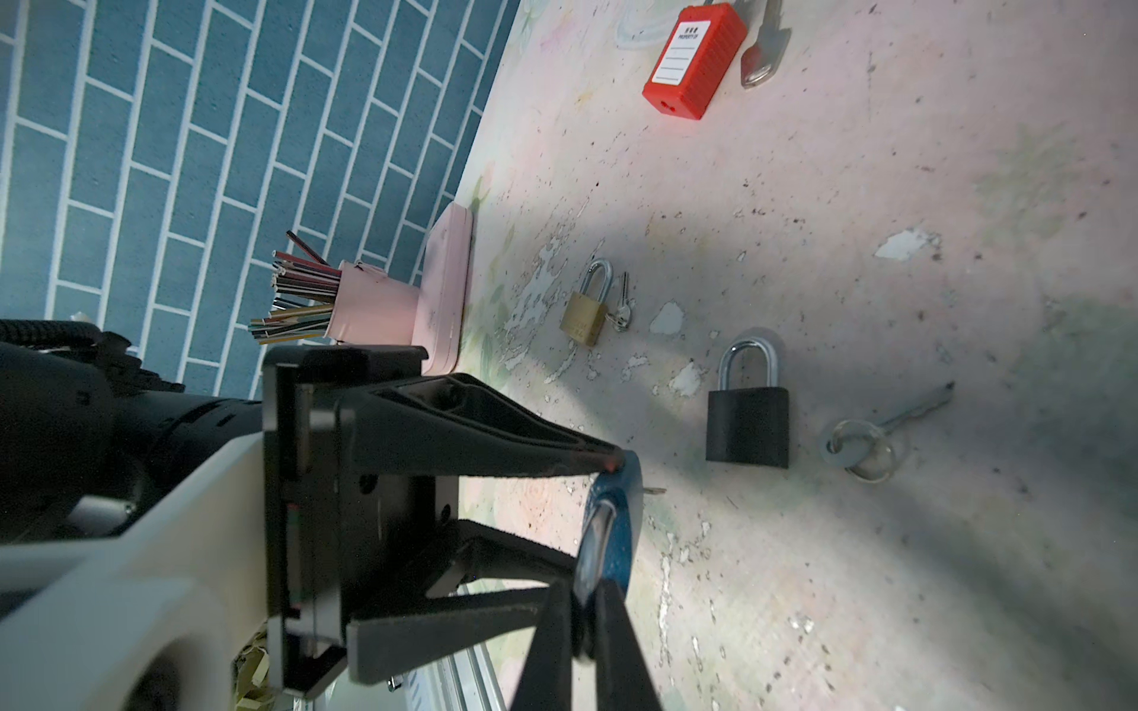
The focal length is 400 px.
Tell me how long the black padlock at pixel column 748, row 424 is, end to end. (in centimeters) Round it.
Approx. 5 centimeters.
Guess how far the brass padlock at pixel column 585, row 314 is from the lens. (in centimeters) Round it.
Approx. 26 centimeters.
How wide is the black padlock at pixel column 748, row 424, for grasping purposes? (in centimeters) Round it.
Approx. 3 centimeters.
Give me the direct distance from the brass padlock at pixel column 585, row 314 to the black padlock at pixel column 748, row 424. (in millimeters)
Approx. 131 millimeters.
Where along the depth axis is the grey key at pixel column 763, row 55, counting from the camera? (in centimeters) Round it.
Approx. 20 centimeters.
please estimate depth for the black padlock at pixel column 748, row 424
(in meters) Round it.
Approx. 0.16 meters.
